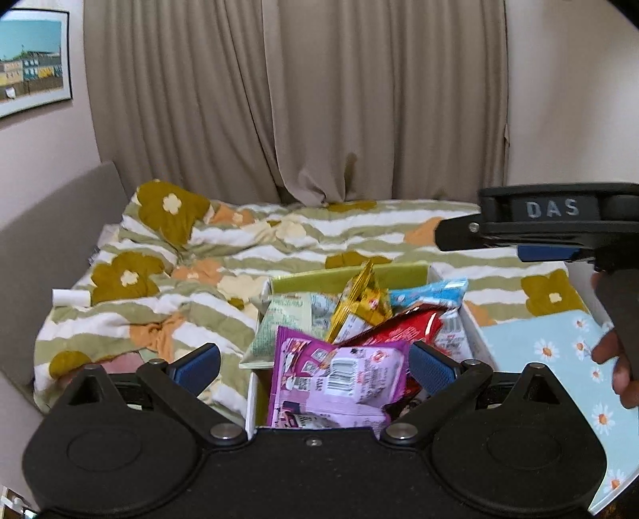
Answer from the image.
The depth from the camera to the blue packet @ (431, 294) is 33.2 centimeters.
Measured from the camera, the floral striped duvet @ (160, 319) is 73.1 centimeters away.
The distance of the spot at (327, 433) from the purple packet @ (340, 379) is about 13.9 centimeters.
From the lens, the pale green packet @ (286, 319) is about 27.7 centimeters away.
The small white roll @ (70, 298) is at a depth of 67.1 centimeters.
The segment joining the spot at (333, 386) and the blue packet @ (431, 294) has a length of 19.5 centimeters.
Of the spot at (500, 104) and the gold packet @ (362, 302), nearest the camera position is the gold packet @ (362, 302).
